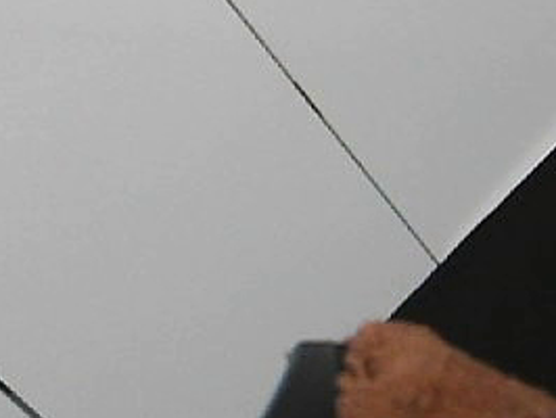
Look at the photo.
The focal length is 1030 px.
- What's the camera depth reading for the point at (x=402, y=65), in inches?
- 38.9 inches
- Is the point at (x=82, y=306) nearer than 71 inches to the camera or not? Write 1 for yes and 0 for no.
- 1
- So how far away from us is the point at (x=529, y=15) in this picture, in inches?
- 41.7 inches
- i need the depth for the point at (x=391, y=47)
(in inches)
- 38.6 inches
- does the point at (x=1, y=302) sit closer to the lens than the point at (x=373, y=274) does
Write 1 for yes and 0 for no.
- 1
